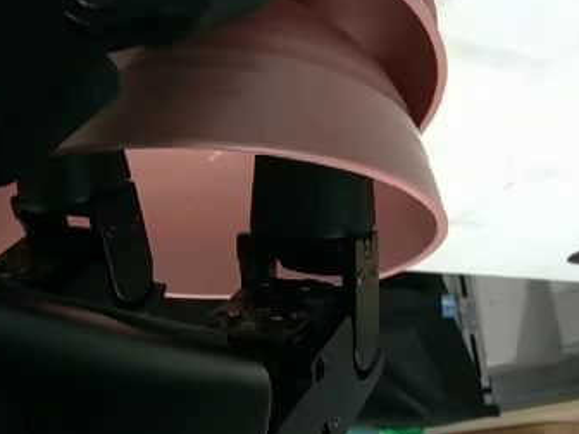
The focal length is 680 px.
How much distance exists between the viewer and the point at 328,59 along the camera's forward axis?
5.33 inches

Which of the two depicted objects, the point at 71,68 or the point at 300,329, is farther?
the point at 300,329

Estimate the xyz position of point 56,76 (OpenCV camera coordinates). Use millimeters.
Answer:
(-30, -18, 85)

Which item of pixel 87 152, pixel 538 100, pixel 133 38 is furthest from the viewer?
pixel 538 100

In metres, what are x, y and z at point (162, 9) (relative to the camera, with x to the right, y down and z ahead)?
(-0.018, -0.029, 0.094)

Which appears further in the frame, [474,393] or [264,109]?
[474,393]

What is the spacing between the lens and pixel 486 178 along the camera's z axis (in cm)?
45.0

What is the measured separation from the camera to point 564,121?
1.240 feet

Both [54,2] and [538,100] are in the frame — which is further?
[538,100]

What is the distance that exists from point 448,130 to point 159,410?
32.7cm

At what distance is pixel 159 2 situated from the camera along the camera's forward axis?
0.093 metres

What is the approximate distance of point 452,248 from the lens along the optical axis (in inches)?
23.04

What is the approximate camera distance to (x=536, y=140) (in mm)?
400

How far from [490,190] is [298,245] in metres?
0.350

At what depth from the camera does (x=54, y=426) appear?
0.228ft

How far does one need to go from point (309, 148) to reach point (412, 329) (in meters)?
0.905

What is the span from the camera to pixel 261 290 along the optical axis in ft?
0.480

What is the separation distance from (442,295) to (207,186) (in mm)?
855

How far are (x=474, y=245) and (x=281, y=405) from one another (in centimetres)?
48.5

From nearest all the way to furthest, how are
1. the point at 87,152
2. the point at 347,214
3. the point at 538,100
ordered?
1. the point at 87,152
2. the point at 347,214
3. the point at 538,100

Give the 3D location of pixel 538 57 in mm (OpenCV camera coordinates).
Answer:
(117, -75, 317)

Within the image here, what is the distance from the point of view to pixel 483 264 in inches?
24.45
